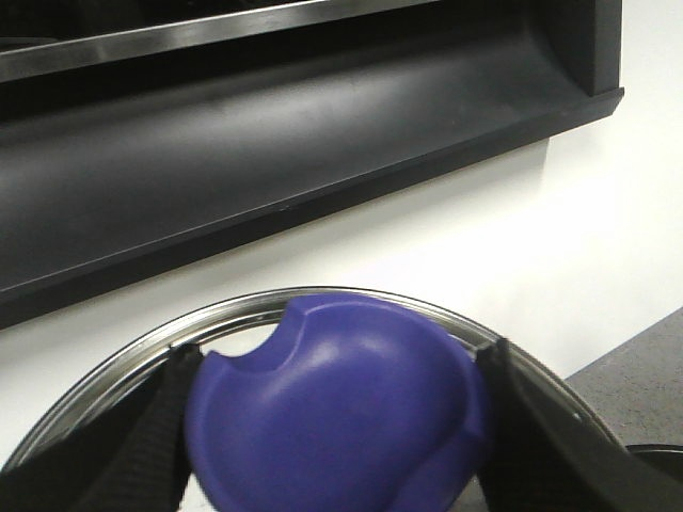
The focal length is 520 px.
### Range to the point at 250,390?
About 9.3 centimeters

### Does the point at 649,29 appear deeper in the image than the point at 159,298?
Yes

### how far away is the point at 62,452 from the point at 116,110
About 28.3 centimeters

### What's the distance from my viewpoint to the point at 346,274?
About 45.4 centimeters

